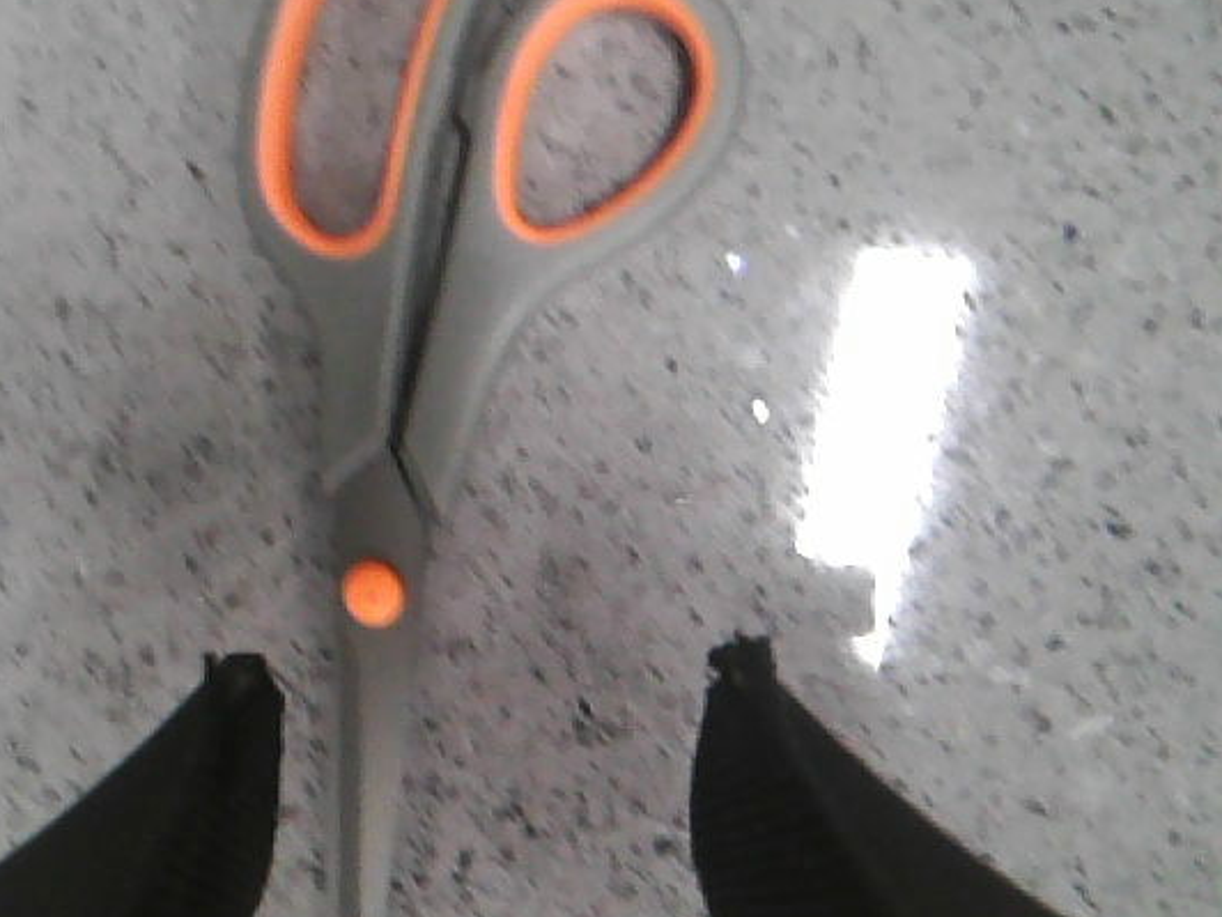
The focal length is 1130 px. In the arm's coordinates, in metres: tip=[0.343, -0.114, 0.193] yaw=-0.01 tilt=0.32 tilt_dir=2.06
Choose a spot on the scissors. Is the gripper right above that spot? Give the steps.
Scissors: at (416, 297)
Spot straight below the gripper: (550, 576)
Error right in the picture ≈ -0.024 m
Error up in the picture ≈ 0.047 m
Picture right, in the arm's axes = (cos(yaw), sin(yaw)) = (cos(-0.01), sin(-0.01)) = (1.000, -0.010)
Picture up, in the arm's axes = (-sin(yaw), cos(yaw)) = (0.010, 1.000)
Move = error right × picture right + error up × picture up = -0.024 × (1.000, -0.010) + 0.047 × (0.010, 1.000) = (-0.024, 0.047) m
Goal = tip + move = (0.343, -0.114) + (-0.024, 0.047) = (0.319, -0.067) m
Distance to move = √((-0.024)² + 0.047²) = 0.053 m
Lined up (within 0.02 m)? 0.053 ≥ 0.02, so no
